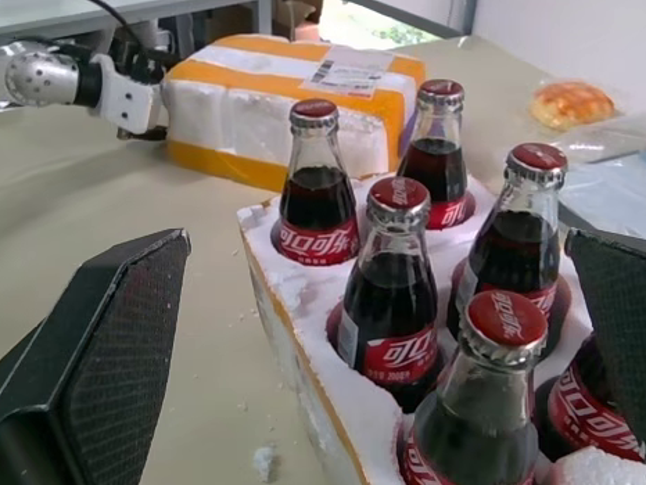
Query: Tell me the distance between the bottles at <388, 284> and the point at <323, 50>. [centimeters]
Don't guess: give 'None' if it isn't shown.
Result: about 43.7 cm
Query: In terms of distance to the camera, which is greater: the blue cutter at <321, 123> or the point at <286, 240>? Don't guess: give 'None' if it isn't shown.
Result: None
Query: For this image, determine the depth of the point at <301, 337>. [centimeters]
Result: about 29.0 cm
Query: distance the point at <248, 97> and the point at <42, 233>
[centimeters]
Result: about 23.8 cm
